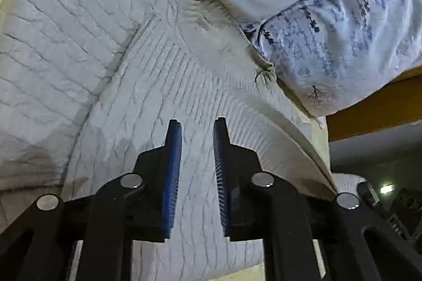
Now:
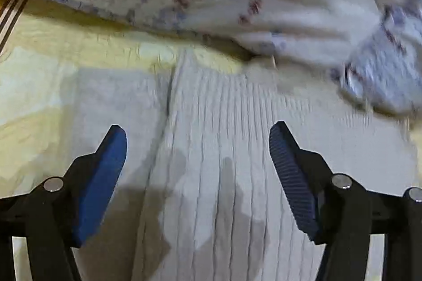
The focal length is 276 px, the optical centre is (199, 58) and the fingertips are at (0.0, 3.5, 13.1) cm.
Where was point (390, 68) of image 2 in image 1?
[300, 39]
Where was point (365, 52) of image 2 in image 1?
[281, 19]
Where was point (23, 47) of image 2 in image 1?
out of view
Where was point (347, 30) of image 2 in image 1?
out of view
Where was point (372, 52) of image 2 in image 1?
[286, 20]
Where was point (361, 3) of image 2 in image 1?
out of view
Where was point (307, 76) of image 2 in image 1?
[225, 18]
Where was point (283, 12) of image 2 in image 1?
out of view
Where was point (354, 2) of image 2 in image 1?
out of view
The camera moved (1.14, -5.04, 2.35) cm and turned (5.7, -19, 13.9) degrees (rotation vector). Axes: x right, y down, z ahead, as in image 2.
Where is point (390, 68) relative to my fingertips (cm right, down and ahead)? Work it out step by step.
Same point in image 1: (300, 39)
Lens distortion: too large to triangulate
Depth by eye ≈ 27.2 cm
Right of the camera ≈ 22.8 cm
Down from the camera ≈ 1.2 cm
From the fingertips = (right, down, depth) - fingertips = (22.8, 1.2, 27.2) - (0.0, 3.5, 13.1) = (22.8, -2.3, 14.1) cm
Would closing now pinch that exact spot? no
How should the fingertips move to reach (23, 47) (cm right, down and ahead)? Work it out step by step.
Same point in image 1: out of view, so can't triangulate
Depth by eye ≈ 15.8 cm
Right of the camera ≈ -11.7 cm
Down from the camera ≈ -0.8 cm
From the fingertips = (right, down, depth) - fingertips = (-11.7, -0.8, 15.8) - (0.0, 3.5, 13.1) = (-11.7, -4.3, 2.7) cm
Would closing now pinch that exact spot? no
